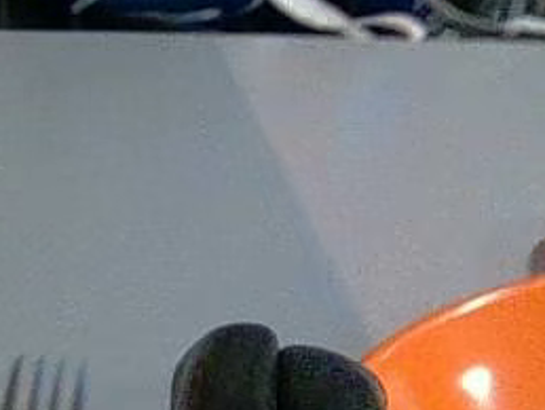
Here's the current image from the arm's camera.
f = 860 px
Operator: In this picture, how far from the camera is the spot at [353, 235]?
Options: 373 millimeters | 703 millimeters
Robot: 373 millimeters
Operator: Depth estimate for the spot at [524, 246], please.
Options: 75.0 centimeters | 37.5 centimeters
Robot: 37.5 centimeters
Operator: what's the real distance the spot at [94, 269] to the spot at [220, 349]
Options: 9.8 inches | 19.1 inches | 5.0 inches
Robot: 9.8 inches
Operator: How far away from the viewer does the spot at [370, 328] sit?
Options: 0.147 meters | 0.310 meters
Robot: 0.310 meters
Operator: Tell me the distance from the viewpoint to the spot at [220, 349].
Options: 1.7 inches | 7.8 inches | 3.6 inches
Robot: 3.6 inches
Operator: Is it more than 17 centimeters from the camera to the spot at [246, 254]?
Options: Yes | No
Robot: Yes
